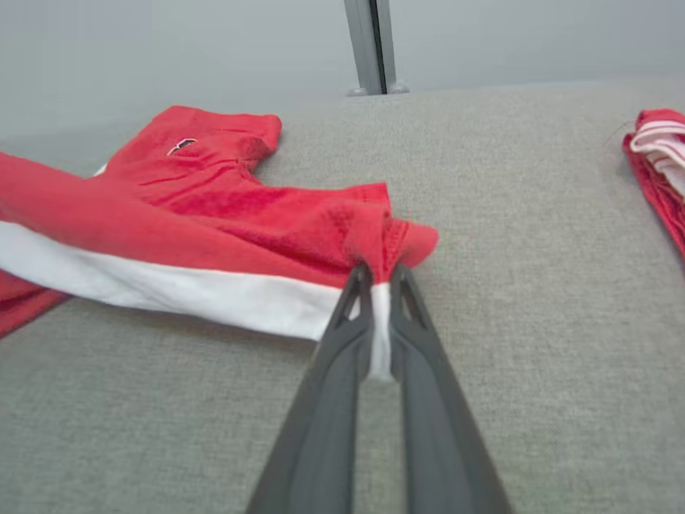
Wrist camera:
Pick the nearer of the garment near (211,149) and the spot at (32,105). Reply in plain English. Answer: Between the garment near (211,149) and the spot at (32,105), the one that comes first in depth is the garment near (211,149).
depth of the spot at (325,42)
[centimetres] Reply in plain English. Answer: The spot at (325,42) lies at roughly 57.5cm from the camera.
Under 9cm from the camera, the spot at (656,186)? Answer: No.
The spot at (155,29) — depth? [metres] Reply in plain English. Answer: The distance from the camera to the spot at (155,29) is 0.622m.
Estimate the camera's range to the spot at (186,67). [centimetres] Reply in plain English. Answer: The depth of the spot at (186,67) is 66.2cm.
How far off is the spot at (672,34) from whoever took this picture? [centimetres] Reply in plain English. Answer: The spot at (672,34) is at a depth of 44.2cm.
